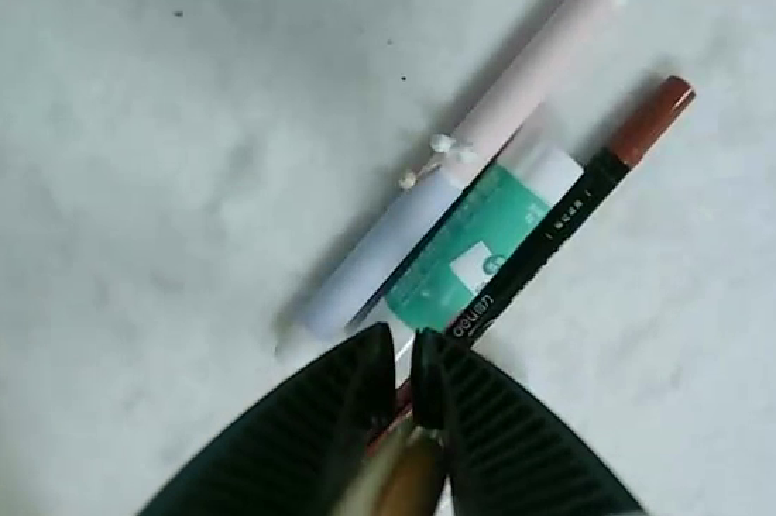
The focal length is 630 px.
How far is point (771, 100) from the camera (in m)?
0.17
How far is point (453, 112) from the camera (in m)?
0.17
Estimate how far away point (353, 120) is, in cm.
16.3
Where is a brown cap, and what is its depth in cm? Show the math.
Location: (655, 114)
Opposite edges: (618, 157), (684, 81)
Span in the image = √((684 - 618)² + (157 - 81)²) = 101 px
Physical span ≈ 2.4 cm
Distance from the camera = focal length × physical span / span in the image = 630 × 2.4 / 101 = 15.0 cm
